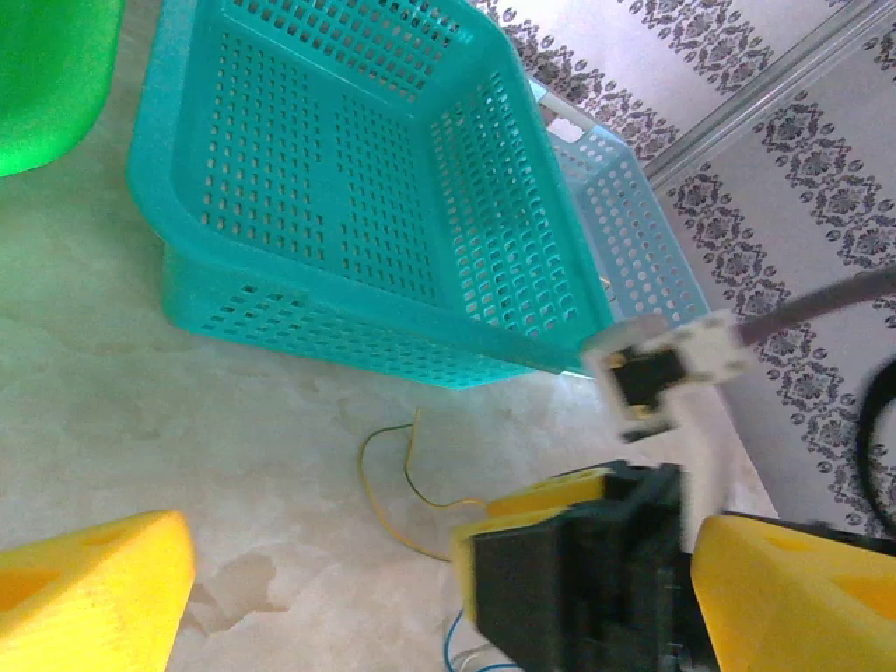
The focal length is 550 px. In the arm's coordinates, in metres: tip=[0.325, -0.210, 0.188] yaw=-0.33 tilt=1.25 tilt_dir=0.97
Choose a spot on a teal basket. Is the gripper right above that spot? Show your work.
Teal basket: at (346, 178)
Spot straight below the gripper: (143, 671)
Offset right in the picture ≈ 0.032 m
Offset up in the picture ≈ 0.318 m
Picture right, in the arm's axes = (cos(yaw), sin(yaw)) = (cos(-0.33), sin(-0.33)) = (0.946, -0.324)
Picture up, in the arm's axes = (-sin(yaw), cos(yaw)) = (0.324, 0.946)
Move = offset right * picture right + offset up * picture up = 0.032 * (0.946, -0.324) + 0.318 * (0.324, 0.946) = (0.133, 0.290) m
New position = tip + move = (0.325, -0.210) + (0.133, 0.290) = (0.458, 0.080) m
Length of the move = sqrt(0.133^2 + 0.290^2) = 0.319 m
Lined up (within 0.02 m)? 0.319 >= 0.02, so no
